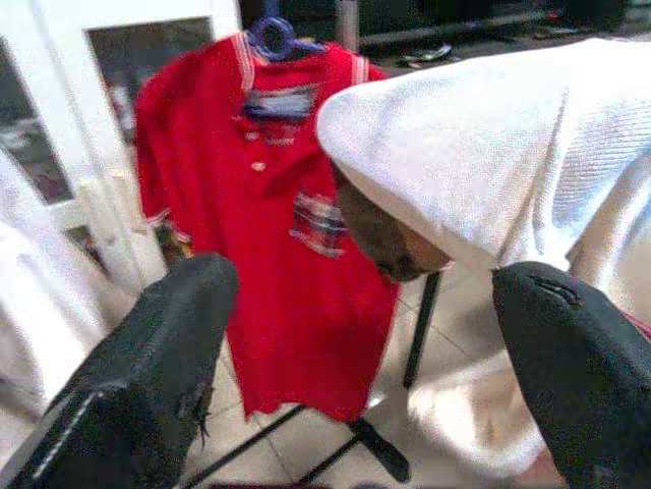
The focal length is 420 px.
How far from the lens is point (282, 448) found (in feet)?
2.947

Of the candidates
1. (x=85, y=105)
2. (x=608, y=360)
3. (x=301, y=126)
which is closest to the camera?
(x=608, y=360)

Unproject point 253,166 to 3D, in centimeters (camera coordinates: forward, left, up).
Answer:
(54.0, 9.8, 10.0)

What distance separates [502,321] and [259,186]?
482 millimetres

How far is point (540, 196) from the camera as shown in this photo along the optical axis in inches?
6.30

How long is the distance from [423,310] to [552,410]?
33.01 inches

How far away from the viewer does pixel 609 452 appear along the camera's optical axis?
6.2 centimetres

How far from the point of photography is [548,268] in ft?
0.285

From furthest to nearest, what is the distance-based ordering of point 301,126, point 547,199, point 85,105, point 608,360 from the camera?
point 85,105
point 301,126
point 547,199
point 608,360

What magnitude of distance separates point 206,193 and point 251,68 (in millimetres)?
176

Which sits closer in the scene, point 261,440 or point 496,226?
point 496,226

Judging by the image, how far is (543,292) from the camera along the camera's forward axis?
0.262 ft

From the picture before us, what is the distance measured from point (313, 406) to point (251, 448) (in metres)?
0.168

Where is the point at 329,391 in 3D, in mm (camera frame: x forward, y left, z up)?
(836, 0, -298)

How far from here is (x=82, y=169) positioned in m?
0.859

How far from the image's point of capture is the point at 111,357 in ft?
0.198

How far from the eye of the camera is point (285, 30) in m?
0.438

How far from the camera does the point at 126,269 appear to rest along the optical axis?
1039 millimetres

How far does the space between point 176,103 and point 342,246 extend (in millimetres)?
284

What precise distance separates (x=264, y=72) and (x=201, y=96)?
0.083 metres

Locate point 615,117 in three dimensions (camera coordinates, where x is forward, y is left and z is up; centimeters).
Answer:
(14.4, -10.0, 4.4)

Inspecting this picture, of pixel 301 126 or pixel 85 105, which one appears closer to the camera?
pixel 301 126

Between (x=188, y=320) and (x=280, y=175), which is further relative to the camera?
(x=280, y=175)
